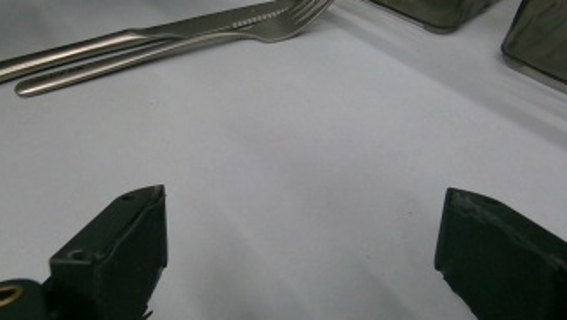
1. What is the distance between the camera and the point at (138, 313), in m? Roughly is fine.
0.07 m
2. So how much further back is the point at (105, 79) than the point at (475, 211), then, in m? Roughly is fine.
0.12 m
3. Give me the range from the camera to the point at (425, 209). [m] Roughly is fine.
0.14 m
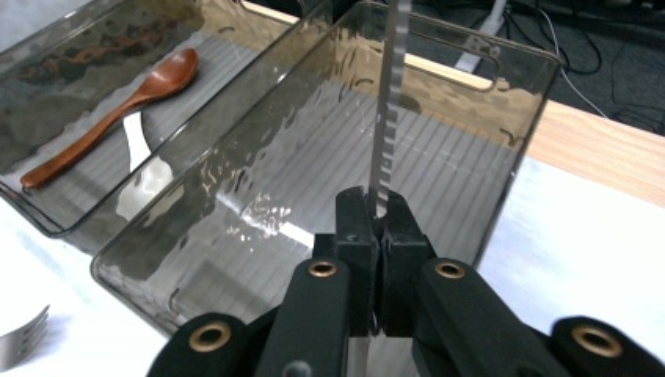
4. What is the distance between the camera and the point at (555, 49), in m? Roughly is fine.
1.34 m
5. Give me the range from the camera to the point at (477, 161). [m] Roughly is fine.
0.27 m
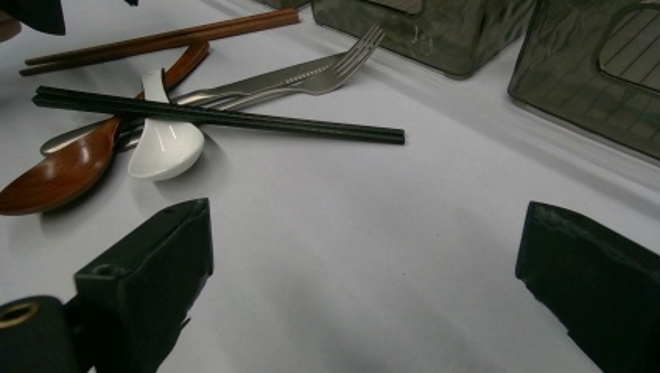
6. What is the distance between the camera and the point at (335, 338), in m? Roughly is fine.
0.13 m
7. Give me the range from the camera to the point at (352, 324). [m] Roughly is fine.
0.13 m
